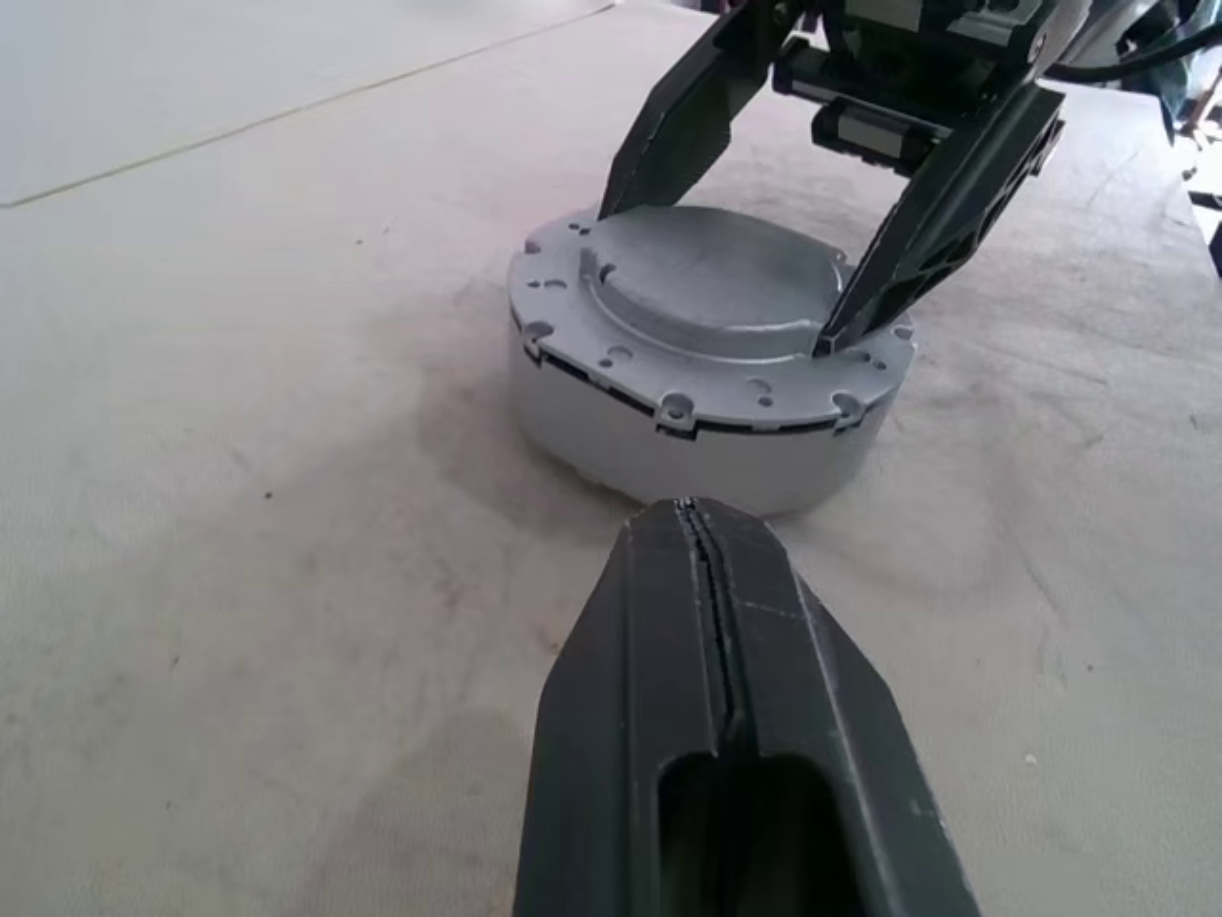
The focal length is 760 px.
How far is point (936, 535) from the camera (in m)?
0.168
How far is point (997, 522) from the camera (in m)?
0.174
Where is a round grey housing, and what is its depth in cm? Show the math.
Position in the image: (663, 371)
Edges: (510, 338), (903, 378)
Size in pixels = √((903 - 510)² + (378 - 338)²) = 395 px
Real size ≈ 8.5 cm
Distance = focal length · real size / size in pixels = 760 · 8.5 / 395 = 16.4 cm
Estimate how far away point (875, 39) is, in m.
0.187
